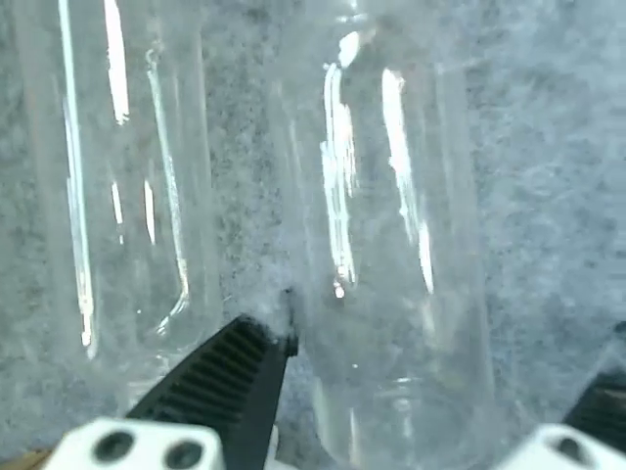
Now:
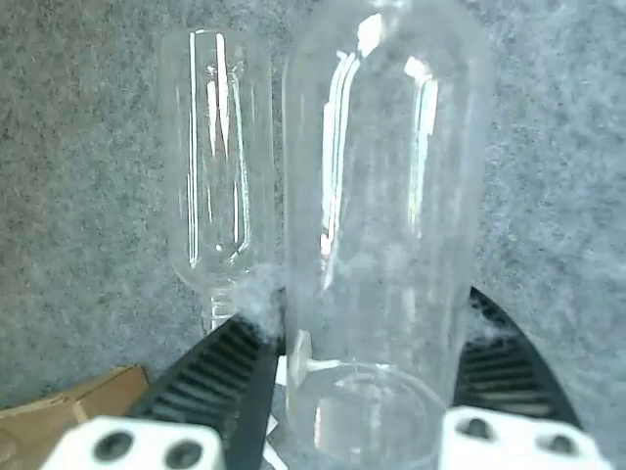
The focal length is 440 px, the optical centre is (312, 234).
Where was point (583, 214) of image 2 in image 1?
out of view
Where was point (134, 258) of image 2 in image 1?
[35, 315]
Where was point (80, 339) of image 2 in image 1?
out of view
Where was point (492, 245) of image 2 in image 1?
[535, 310]
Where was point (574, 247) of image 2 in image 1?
out of view
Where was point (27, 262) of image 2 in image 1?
out of view
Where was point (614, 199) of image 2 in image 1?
out of view
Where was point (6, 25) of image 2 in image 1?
out of view
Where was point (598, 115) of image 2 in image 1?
out of view
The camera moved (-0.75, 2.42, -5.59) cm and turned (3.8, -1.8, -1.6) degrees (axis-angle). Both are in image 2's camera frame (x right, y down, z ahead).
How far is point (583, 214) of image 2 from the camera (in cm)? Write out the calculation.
Match in image 1: out of view, so can't triangulate
Depth by eye ≈ 15.6 cm
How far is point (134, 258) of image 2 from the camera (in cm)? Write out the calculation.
Match in image 1: (35, 315)
Lens distortion: small
Without the rotation = (35, 315) rotated by (-3.8, 1.8, 1.6) degrees = (48, 336)
Disparity in x = 48 − 134 = -86 px
Pixels from centre = 48 − 312 = -264 px
Depth = (focal length × move right − pixels from centre × move ahead) / disparity = (440 × (-0.75) − (-264) × (-5.59)) / (-86) = (-330 − 1475.76) / (-86) = -1805.76 / (-86) = 21.0 cm
